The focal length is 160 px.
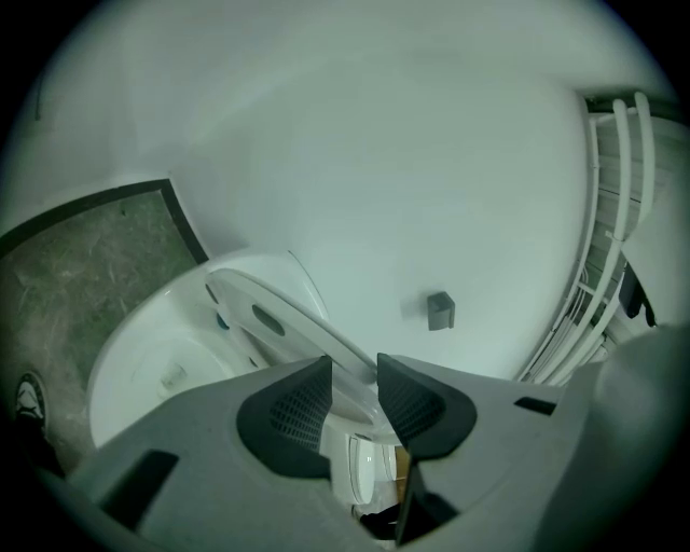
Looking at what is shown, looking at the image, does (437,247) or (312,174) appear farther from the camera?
(437,247)

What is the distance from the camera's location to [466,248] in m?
0.639

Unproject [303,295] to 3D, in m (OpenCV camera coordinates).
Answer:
(-0.122, 0.052, 0.413)

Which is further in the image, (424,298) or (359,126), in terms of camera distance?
(424,298)

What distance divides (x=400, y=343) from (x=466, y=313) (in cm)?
43.0

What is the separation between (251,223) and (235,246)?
13.7cm

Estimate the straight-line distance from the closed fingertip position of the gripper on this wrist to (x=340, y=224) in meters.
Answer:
0.544

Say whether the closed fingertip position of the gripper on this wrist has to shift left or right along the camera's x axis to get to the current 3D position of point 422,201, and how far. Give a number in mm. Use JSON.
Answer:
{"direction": "right", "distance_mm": 259}

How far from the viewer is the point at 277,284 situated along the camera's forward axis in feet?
1.256

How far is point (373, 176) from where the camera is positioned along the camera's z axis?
0.511 metres

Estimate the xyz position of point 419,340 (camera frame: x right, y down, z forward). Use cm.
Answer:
(42.3, 39.1, 91.4)

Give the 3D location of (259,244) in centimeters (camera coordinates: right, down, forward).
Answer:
(-37.5, -13.2, 61.7)

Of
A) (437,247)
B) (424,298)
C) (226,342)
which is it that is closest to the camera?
(226,342)

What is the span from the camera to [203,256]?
2.026 feet

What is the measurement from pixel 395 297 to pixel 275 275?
0.556 m

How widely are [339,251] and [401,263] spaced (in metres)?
0.267

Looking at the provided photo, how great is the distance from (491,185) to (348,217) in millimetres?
615

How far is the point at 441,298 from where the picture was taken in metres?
0.726

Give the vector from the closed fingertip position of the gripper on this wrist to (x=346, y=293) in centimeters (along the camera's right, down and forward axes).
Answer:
(-2.5, 2.8, 62.8)

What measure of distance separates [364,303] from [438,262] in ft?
1.261

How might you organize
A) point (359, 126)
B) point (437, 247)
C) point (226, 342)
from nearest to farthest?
1. point (226, 342)
2. point (359, 126)
3. point (437, 247)

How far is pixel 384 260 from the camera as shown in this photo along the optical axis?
0.665m

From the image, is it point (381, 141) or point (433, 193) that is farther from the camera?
point (433, 193)

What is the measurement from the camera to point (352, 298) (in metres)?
0.751

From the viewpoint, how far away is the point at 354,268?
0.680 metres

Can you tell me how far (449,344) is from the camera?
960mm

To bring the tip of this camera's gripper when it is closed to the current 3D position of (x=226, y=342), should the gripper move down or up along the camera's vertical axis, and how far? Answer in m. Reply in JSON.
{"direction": "down", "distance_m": 0.096}
